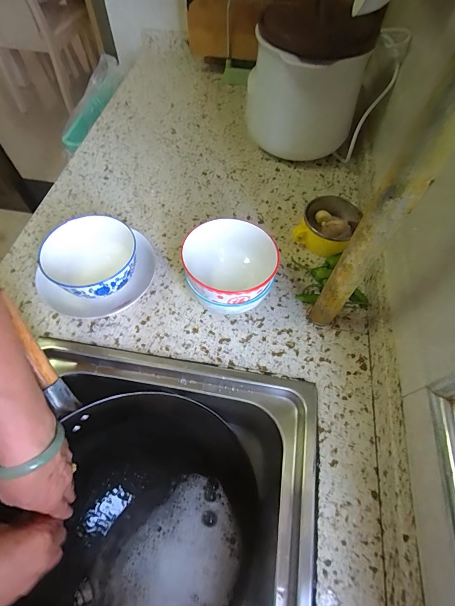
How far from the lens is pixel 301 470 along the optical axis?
1.201 ft

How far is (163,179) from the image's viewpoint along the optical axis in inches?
23.98

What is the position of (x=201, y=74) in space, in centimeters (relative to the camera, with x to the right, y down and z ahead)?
(-6.7, -59.1, 80.6)

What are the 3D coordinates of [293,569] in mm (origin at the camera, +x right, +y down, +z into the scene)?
(67, 273, 319)

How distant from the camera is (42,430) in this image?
30.5 cm

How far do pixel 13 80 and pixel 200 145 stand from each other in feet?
7.278

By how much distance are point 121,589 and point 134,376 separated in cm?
30.6

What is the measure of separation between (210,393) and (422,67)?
641mm

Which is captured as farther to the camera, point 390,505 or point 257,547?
point 257,547

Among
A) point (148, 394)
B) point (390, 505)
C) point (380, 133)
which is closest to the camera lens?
point (390, 505)

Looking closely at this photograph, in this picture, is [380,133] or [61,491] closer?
[61,491]

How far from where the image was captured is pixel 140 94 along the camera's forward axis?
0.779 m

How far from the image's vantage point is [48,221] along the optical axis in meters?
0.552

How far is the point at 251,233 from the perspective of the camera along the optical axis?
1.417ft

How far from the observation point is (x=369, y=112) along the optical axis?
599mm

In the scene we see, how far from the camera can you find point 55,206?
564mm

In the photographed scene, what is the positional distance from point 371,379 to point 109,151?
651 mm

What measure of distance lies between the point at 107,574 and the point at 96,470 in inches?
5.54

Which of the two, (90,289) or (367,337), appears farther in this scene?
(367,337)

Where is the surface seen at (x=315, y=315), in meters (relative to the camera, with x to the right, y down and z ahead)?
(0.126, 0.017, 0.443)

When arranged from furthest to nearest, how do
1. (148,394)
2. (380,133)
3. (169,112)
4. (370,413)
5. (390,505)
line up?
(169,112)
(380,133)
(148,394)
(370,413)
(390,505)

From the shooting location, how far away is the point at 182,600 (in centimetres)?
42.5

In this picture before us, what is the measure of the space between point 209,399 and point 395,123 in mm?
586
